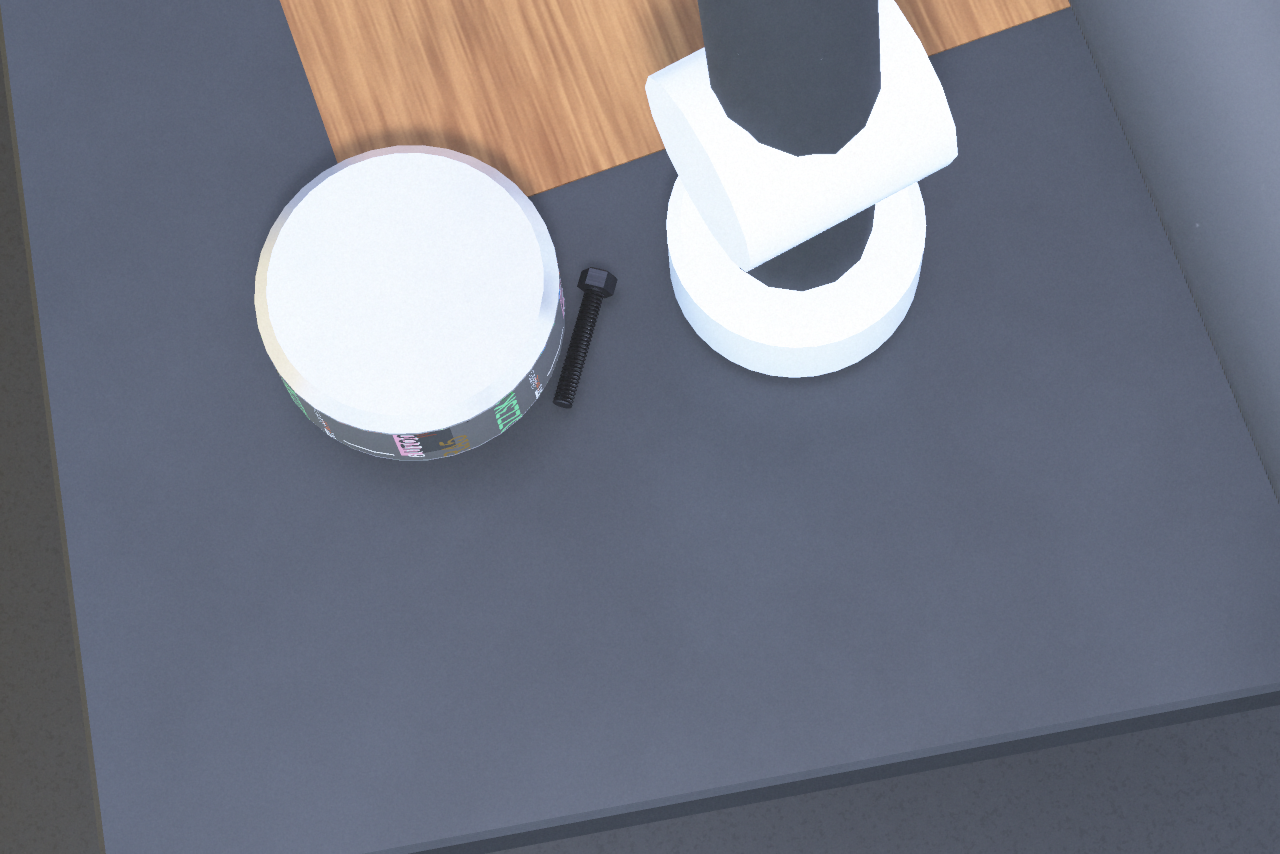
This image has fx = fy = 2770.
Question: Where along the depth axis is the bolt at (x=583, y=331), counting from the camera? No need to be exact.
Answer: The bolt at (x=583, y=331) sits about 0.79 meters away.

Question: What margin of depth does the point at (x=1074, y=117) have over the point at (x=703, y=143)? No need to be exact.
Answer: It's 0.14 meters farther away.

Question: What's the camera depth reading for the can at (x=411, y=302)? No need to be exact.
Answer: I'd say 0.76 meters.

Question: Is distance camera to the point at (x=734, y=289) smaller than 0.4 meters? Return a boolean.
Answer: False

